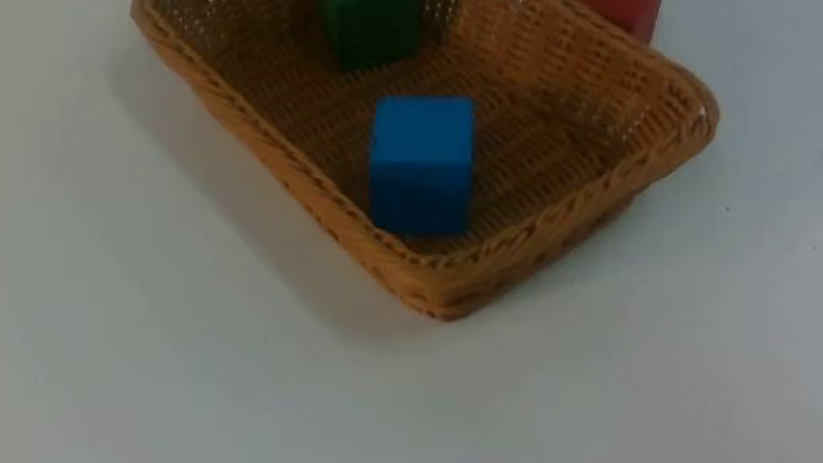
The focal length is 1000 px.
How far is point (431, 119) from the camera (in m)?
0.499
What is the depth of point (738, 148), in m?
0.561
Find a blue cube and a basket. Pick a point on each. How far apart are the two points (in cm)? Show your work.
Blue cube: at (424, 161), depth ≈ 48.0 cm
Basket: at (266, 156), depth ≈ 49.7 cm
Difference across the image ≈ 7.6 cm
Depth difference = 49.7 - 48.0 = 1.7 cm
Total distance = sqrt(difference across the image^2 + depth difference^2) = sqrt(7.6^2 + 1.7^2) = 7.8 cm
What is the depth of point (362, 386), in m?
0.476
